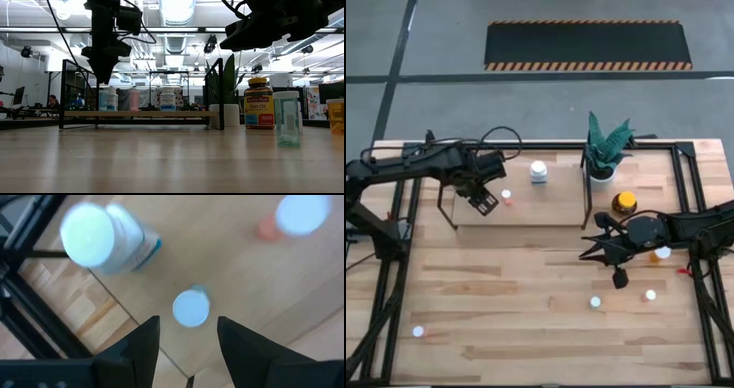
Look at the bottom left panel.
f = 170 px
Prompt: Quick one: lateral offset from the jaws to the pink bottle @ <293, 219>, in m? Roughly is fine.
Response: Best guess: 0.06m to the right.

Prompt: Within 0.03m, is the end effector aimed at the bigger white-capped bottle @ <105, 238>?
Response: No

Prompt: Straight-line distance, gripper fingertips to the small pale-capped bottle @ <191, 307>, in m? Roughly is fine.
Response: Approximately 0.02m.

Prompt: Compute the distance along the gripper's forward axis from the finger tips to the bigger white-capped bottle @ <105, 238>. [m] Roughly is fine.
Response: 0.02m.

